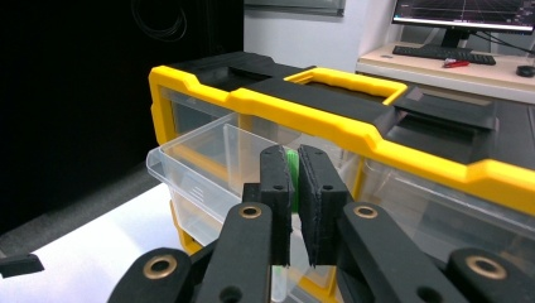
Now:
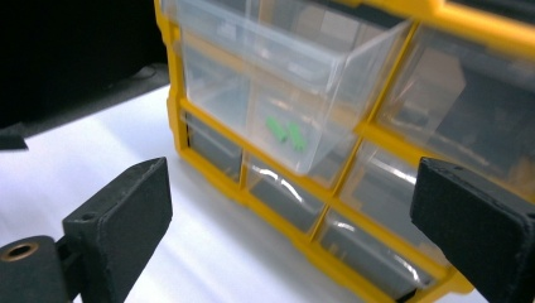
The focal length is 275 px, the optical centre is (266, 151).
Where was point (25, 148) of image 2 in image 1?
[42, 269]
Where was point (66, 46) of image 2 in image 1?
[87, 139]
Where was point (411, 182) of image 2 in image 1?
hidden
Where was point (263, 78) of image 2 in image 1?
hidden
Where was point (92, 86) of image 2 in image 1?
[110, 171]
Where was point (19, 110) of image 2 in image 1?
[43, 201]
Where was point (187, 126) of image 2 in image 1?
hidden
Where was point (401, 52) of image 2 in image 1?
[358, 175]
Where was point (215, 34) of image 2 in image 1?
[188, 195]
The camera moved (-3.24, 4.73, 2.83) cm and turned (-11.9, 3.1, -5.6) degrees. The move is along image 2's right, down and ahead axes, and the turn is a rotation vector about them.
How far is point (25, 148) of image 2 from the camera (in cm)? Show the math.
Match in image 1: (42, 269)
Lens distortion: small
Without the rotation = (42, 269) rotated by (11.9, -3.1, 5.6) degrees = (22, 188)
Disparity in y = 188 − 148 = 40 px
Pixels from centre = 188 − 151 = 37 px
Depth = (focal length × move down − pixels from centre × move ahead) ÷ disparity = (275 × 4.73 − 37 × 2.83) ÷ 40 = (1300.75 − 104.71) ÷ 40 = 1196.04 ÷ 40 = 29.9 cm
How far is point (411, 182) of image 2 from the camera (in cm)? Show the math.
Match in image 1: hidden, so can't triangulate
Estimated depth ≈ 22.1 cm
